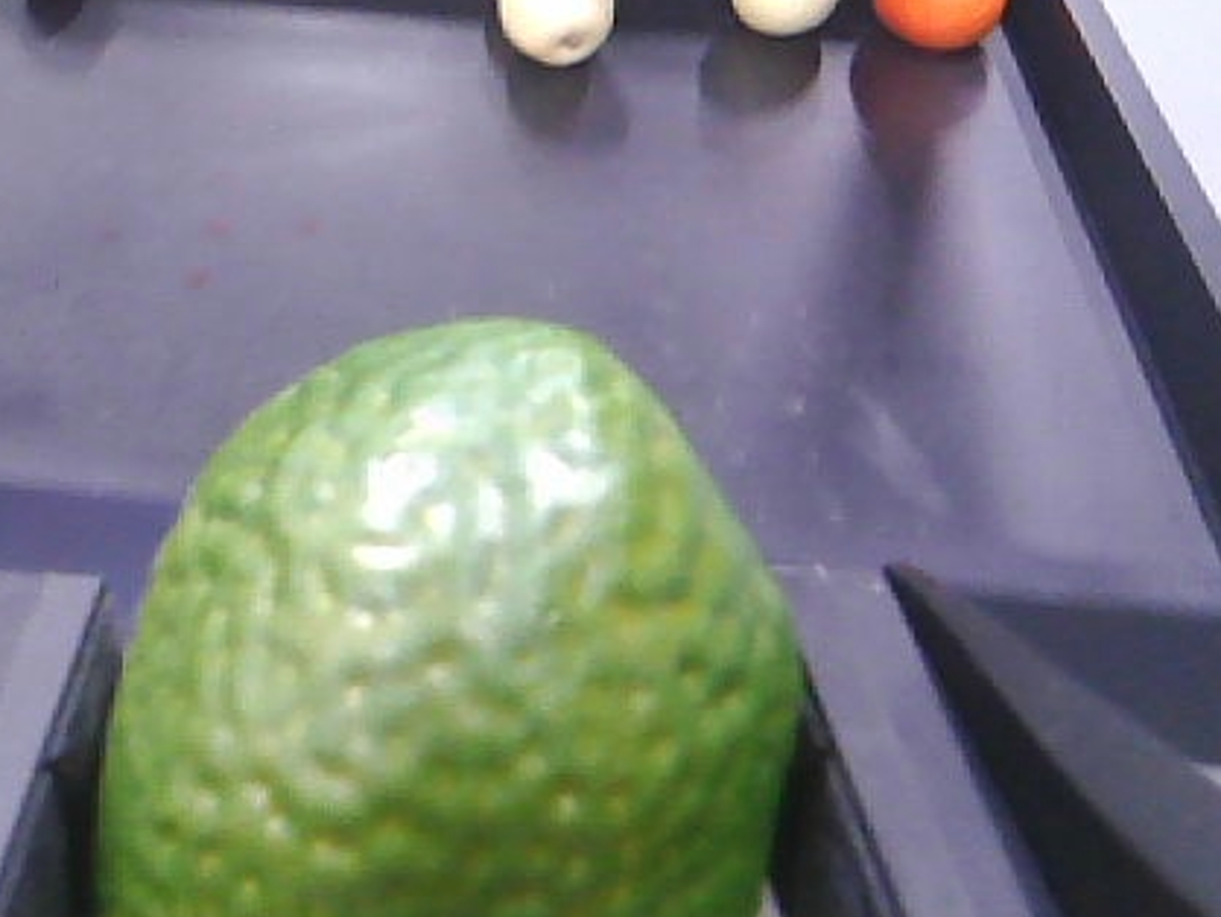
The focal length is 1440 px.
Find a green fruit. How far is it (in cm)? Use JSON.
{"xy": [454, 728], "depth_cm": 9.4}
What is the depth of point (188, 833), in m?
0.096
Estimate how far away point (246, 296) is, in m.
0.828
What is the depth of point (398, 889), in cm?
9.4
